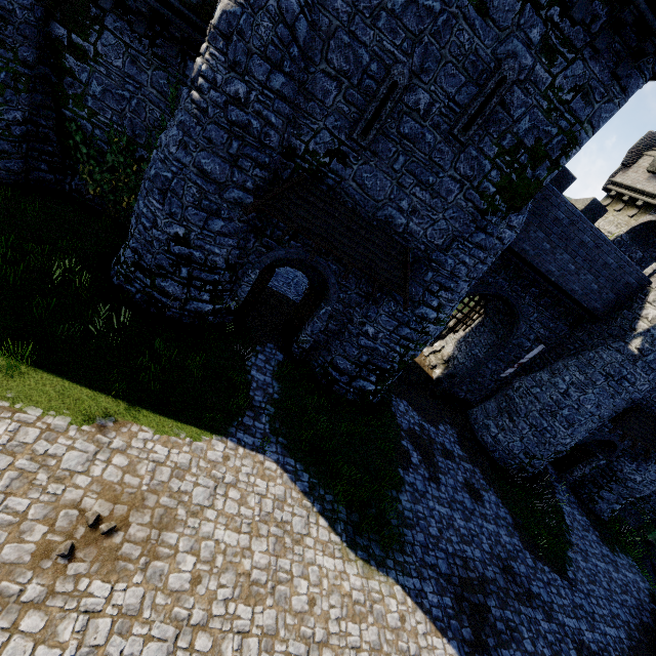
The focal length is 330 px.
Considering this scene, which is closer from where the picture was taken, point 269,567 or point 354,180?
point 269,567

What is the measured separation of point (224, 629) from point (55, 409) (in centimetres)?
585

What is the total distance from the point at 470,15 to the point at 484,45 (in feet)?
2.41

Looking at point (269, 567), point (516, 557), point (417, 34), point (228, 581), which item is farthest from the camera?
point (516, 557)

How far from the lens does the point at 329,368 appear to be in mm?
13906

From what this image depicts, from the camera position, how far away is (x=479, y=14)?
26.2ft

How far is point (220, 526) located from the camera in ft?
25.0

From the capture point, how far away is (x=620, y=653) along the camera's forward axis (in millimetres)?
14148

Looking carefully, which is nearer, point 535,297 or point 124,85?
point 124,85

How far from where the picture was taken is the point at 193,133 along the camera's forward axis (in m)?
8.74

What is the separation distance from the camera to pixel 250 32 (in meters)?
7.68

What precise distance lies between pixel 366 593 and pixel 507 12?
14947mm

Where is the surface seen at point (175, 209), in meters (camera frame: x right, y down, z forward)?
(-4.41, -3.43, 9.50)

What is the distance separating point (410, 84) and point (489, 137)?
110 inches

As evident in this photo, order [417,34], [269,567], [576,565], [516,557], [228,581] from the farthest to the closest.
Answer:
[576,565] > [516,557] > [417,34] > [269,567] > [228,581]

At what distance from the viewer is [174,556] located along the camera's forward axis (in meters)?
6.73

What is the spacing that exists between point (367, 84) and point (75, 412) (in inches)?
432

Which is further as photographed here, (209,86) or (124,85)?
(124,85)

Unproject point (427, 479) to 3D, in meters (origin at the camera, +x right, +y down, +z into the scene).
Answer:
(4.14, 6.27, 13.60)

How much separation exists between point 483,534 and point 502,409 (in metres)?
7.61

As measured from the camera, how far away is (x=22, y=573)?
542cm

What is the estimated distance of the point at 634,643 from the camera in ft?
49.5

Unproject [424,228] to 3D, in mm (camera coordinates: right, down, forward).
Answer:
(3281, -3385, 11109)
